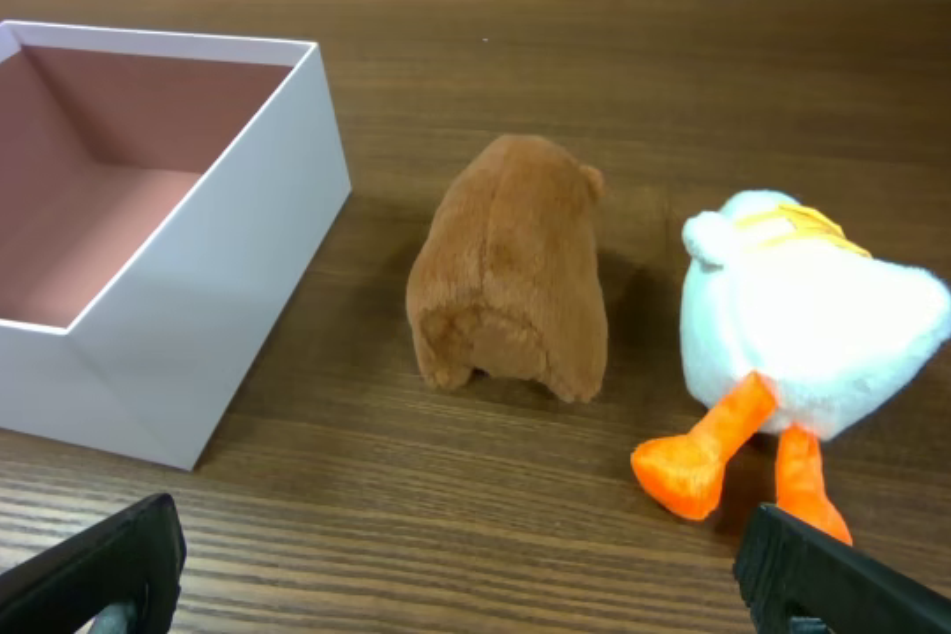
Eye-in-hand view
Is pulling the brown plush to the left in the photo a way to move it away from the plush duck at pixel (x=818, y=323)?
Yes
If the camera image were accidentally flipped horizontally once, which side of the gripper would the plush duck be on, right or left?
Left
